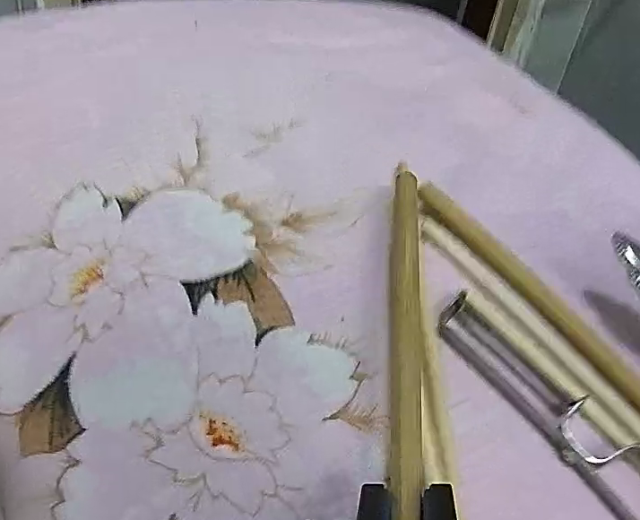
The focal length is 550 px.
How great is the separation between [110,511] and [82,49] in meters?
0.278

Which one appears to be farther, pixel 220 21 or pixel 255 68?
pixel 220 21

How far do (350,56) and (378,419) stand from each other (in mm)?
243

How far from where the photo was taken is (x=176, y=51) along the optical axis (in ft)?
0.982

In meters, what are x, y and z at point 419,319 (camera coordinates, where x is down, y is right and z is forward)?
(0.017, 0.029, 0.160)

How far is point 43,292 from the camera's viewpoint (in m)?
0.167

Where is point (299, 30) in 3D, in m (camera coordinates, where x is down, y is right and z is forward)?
(-0.152, -0.017, 0.343)

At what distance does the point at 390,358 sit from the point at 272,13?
29.0cm

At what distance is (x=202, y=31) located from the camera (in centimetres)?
32.2

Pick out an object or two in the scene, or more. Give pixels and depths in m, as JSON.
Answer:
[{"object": "pink floral cloth", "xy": [181, 114], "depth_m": 0.251}, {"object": "chopstick", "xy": [405, 329], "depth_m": 0.156}, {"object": "metal peeler", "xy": [584, 455], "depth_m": 0.137}]

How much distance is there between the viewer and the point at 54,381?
5.65 inches

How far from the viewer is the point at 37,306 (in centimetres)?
16.3

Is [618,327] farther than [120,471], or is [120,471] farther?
[618,327]

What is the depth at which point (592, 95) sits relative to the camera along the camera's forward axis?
868 millimetres

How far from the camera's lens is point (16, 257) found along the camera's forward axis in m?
0.179

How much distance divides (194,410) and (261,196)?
96mm

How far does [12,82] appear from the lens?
269mm

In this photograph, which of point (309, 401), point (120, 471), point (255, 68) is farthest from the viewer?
point (255, 68)
